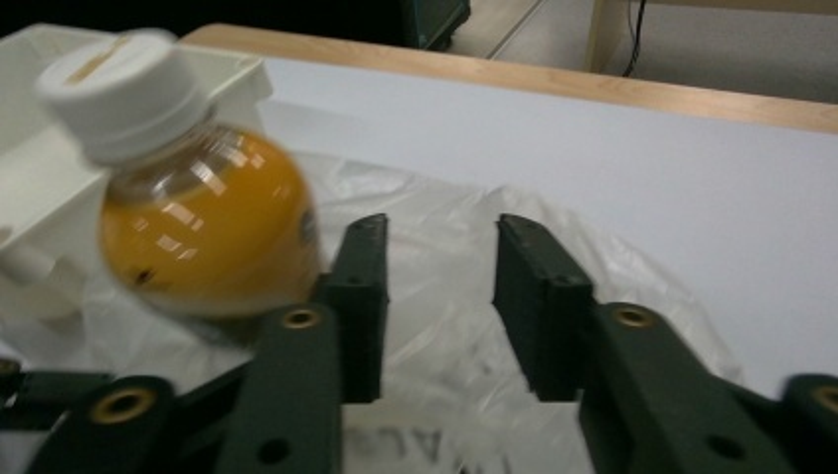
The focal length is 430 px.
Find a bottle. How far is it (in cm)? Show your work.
Position in the image: (208, 232)
Edges: (129, 33), (243, 317)
Size in pixels = sqrt((243 - 129)**2 + (317 - 33)**2) = 306 px
Physical size ~ 7.4 cm
Depth = focal length * physical size / size in pixels = 430 * 7.4 / 306 = 10.4 cm
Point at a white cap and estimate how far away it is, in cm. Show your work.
Position in the image: (121, 91)
Edges: (68, 127), (184, 59)
Size in pixels = sqrt((184 - 68)**2 + (127 - 59)**2) = 134 px
Physical size ~ 2.8 cm
Depth = focal length * physical size / size in pixels = 430 * 2.8 / 134 = 9.0 cm
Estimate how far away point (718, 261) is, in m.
0.23
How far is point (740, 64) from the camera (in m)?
1.51
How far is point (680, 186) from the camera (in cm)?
26.9
